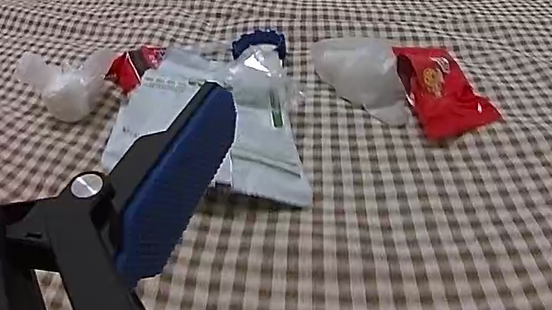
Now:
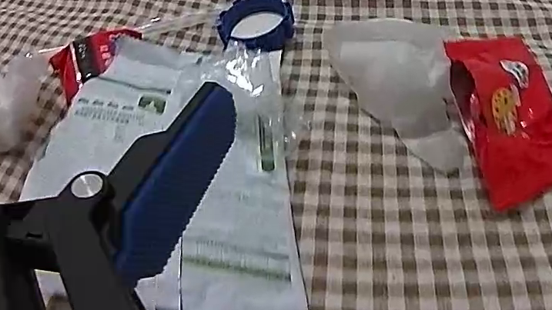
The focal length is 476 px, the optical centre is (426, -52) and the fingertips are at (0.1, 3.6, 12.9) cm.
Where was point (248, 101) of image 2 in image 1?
[262, 79]
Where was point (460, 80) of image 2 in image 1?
[404, 70]
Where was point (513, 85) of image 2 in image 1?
[438, 70]
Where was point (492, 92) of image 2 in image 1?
[423, 70]
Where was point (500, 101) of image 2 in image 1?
[428, 75]
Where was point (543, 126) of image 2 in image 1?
[461, 95]
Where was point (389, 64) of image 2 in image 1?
[356, 58]
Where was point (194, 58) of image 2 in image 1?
[216, 64]
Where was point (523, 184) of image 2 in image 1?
[447, 125]
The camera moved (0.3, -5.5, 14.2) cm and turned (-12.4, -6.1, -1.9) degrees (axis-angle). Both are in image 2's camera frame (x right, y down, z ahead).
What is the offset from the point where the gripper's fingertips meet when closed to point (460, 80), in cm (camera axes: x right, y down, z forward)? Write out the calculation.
Same point in image 1: (404, 70)
Lens distortion: small
Corrected for the turn = (404, 70) rotated by (12.4, 6.1, 1.9) degrees = (453, -36)
Shift in y = -36 − 80 = -116 px
Pixels from centre = -36 − (-52) = 16 px
Depth = (focal length × move down − pixels from centre × move ahead) / shift = (476 × (-5.5) − 16 × 14.2) / (-116) = (-2618 − 227.2) / (-116) = -2845.2 / (-116) = 24.5 cm
Right of the camera ≈ 1.8 cm
Down from the camera ≈ 7.0 cm
From the fingertips = (right, down, depth) − fingertips = (1.8, 7.0, 24.5) − (0.1, 3.6, 12.9) = (1.7, 3.4, 11.6) cm
If I closed now, would that point be between the fingertips? no
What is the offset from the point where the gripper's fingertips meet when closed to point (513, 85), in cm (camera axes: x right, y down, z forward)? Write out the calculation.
Same point in image 1: (438, 70)
Lens distortion: small
Corrected for the turn = (438, 70) rotated by (12.4, 6.1, 1.9) degrees = (486, -34)
Shift in y = -34 − 85 = -119 px
Pixels from centre = -34 − (-52) = 18 px
Depth = (focal length × move down − pixels from centre × move ahead) / shift = (476 × (-5.5) − 18 × 14.2) / (-119) = (-2618 − 255.6) / (-119) = -2873.6 / (-119) = 24.1 cm
Right of the camera ≈ 4.6 cm
Down from the camera ≈ 7.3 cm
From the fingertips = (right, down, depth) − fingertips = (4.6, 7.3, 24.1) − (0.1, 3.6, 12.9) = (4.5, 3.7, 11.2) cm
If I closed now, would that point be between the fingertips? no
